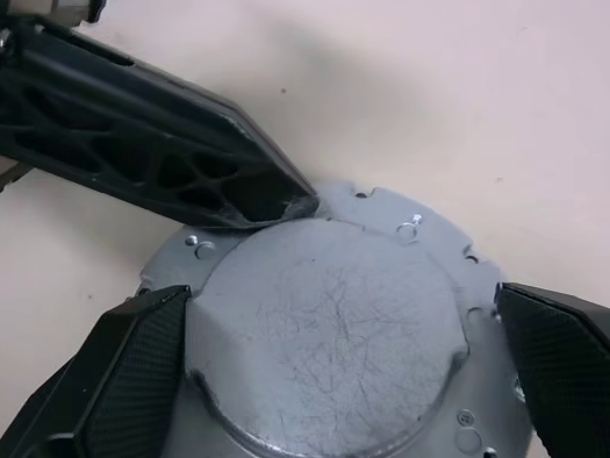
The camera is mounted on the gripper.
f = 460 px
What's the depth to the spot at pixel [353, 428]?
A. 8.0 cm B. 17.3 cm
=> A
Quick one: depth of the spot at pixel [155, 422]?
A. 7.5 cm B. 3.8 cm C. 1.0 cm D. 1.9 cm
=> A
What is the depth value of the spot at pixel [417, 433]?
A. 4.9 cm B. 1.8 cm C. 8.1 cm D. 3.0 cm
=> C
